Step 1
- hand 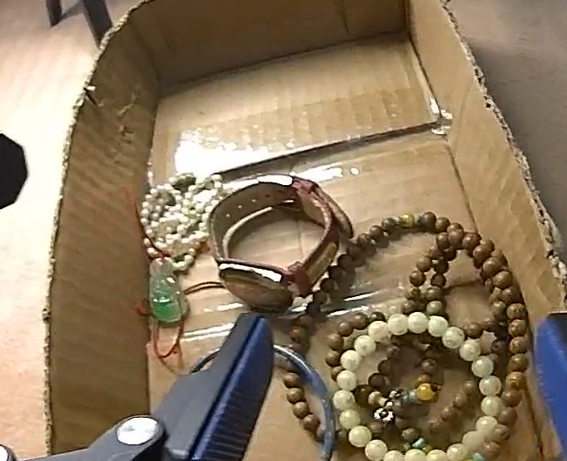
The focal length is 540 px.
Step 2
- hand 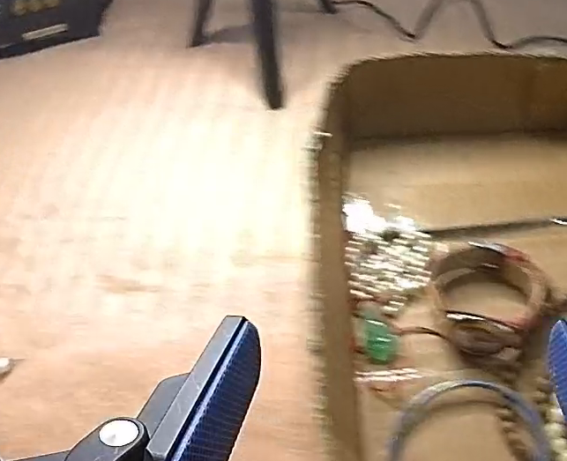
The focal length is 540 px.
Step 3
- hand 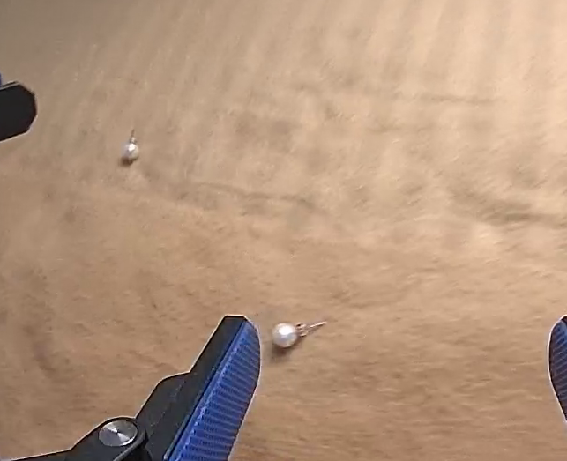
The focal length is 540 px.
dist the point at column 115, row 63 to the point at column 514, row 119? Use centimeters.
About 22.8 centimeters, straight-line.
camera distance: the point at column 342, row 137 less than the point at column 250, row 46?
yes
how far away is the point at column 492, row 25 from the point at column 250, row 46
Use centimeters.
Close to 12.2 centimeters.
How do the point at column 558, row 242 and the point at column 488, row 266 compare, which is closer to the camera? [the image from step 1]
The closer one is the point at column 558, row 242.
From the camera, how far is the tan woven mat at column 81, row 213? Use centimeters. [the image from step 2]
That's 35.2 centimeters.
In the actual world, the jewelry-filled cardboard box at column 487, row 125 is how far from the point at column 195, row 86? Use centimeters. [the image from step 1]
Looks like 18.4 centimeters.
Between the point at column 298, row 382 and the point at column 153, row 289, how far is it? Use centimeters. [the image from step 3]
I'd say 7.8 centimeters.
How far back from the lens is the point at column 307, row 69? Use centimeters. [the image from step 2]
About 41.1 centimeters.
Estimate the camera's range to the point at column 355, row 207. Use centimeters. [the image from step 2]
I'd estimate 31.0 centimeters.
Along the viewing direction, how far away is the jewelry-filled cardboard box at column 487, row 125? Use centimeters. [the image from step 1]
18.8 centimeters from the camera.
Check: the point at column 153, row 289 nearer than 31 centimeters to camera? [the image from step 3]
yes
